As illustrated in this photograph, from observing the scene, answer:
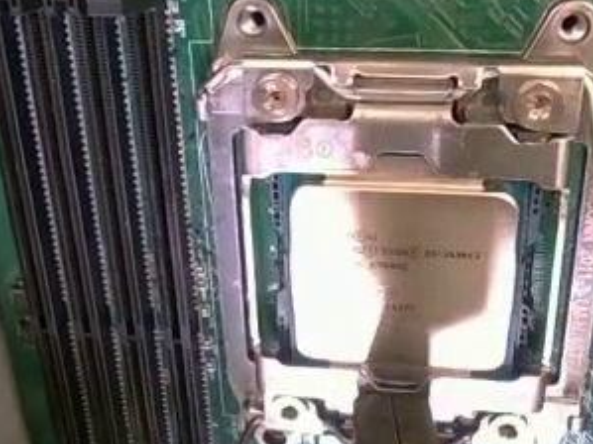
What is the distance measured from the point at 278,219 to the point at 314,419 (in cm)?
4.7

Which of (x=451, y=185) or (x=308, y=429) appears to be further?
(x=308, y=429)

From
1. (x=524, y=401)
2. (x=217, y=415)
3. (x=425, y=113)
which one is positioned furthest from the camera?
(x=217, y=415)

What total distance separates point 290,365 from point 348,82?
6.1 cm

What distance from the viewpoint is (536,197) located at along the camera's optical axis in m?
0.141

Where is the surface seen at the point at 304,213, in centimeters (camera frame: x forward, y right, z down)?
(14.8, 0.2, -0.2)

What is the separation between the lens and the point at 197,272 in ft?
0.543

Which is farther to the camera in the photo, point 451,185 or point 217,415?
point 217,415

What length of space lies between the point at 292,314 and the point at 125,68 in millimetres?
58

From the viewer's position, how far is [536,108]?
0.133 metres

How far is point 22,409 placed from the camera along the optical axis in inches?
7.64

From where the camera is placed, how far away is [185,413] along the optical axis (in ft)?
0.594

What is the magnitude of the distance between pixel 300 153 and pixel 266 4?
27mm

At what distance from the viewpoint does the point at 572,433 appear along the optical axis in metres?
0.166

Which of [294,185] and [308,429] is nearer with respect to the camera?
[294,185]

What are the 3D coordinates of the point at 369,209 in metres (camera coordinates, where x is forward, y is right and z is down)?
(0.145, 0.014, -0.002)

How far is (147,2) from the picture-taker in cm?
13.6

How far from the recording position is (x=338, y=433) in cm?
17.1

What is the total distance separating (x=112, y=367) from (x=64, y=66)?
7.0 centimetres

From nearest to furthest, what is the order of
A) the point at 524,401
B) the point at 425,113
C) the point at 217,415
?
1. the point at 425,113
2. the point at 524,401
3. the point at 217,415

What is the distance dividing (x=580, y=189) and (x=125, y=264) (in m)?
0.092

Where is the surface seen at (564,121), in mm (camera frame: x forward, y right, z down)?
(133, 46, -17)

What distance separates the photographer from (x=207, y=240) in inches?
6.37
